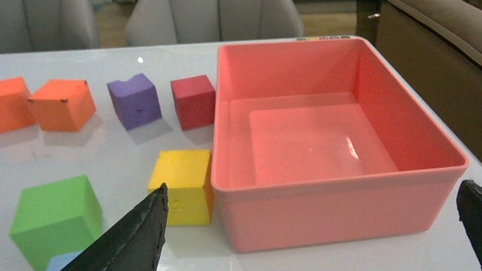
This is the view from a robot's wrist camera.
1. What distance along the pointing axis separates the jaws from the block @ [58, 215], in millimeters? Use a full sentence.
Depth-wise, along the approach, the block @ [58, 215] lies in front of the fingers by 162mm.
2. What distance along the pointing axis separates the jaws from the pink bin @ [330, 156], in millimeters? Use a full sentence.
Depth-wise, along the approach, the pink bin @ [330, 156] lies in front of the fingers by 327mm.
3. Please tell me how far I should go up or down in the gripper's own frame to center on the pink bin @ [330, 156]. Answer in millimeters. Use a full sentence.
For the arm to point straight at the pink bin @ [330, 156], its up/down shift in the gripper's frame is 232mm down.
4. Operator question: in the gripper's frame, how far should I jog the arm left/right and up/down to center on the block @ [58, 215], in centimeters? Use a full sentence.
The alignment correction needed for the block @ [58, 215] in the end effector's frame is 21.2cm left and 18.0cm down.
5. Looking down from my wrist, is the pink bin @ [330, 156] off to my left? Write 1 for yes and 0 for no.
0
